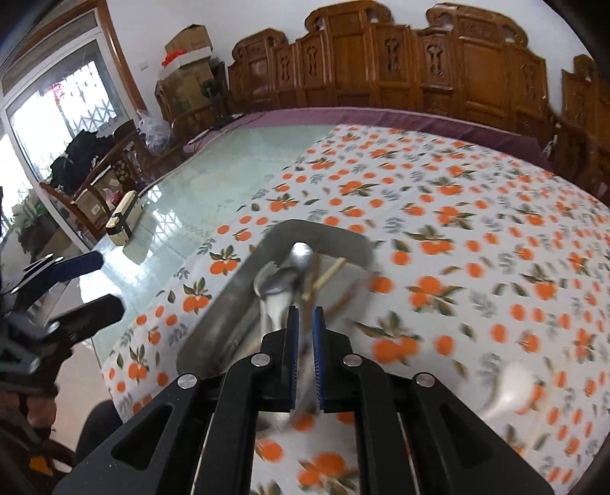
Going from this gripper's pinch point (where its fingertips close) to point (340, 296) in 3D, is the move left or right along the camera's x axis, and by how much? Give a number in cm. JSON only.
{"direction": "right", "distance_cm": 3.8}

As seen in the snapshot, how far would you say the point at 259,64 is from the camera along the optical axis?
1.226 metres

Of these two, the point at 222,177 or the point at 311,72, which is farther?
the point at 311,72

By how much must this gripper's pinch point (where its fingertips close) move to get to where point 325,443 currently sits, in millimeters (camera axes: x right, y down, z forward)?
(18, 126, 27)

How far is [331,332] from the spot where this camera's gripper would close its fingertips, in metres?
0.030

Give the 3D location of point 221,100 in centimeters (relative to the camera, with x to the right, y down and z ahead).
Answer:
(-65.6, -125.0, 148.4)

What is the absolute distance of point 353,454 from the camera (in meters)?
0.144

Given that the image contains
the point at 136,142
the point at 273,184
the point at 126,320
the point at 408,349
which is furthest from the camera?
the point at 136,142

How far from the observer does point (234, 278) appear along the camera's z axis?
9.29 inches

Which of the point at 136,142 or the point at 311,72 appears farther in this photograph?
the point at 311,72

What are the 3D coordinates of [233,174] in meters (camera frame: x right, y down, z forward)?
(-0.174, -0.204, 0.540)

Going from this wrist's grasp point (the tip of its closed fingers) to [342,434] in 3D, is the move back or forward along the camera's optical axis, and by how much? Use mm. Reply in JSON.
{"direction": "forward", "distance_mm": 30}

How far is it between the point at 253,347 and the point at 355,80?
4.381 ft

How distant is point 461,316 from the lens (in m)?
0.198

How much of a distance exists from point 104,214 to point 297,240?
3.871 feet

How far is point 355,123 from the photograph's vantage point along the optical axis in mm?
883

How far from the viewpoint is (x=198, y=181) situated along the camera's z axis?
0.581 m

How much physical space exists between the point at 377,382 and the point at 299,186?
38.8 cm

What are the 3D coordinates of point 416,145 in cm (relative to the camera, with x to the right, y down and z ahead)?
(25.1, -24.9, 43.8)

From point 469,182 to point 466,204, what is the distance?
0.071 metres

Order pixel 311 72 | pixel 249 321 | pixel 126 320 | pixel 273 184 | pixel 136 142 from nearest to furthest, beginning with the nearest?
pixel 249 321, pixel 126 320, pixel 273 184, pixel 136 142, pixel 311 72

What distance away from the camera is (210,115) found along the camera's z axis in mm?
1468

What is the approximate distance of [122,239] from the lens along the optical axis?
0.460 metres

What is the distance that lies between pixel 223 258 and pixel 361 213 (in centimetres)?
21.4

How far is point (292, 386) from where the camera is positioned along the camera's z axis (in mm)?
72

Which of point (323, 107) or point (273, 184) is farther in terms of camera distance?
point (323, 107)

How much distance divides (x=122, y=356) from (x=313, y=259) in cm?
32.8
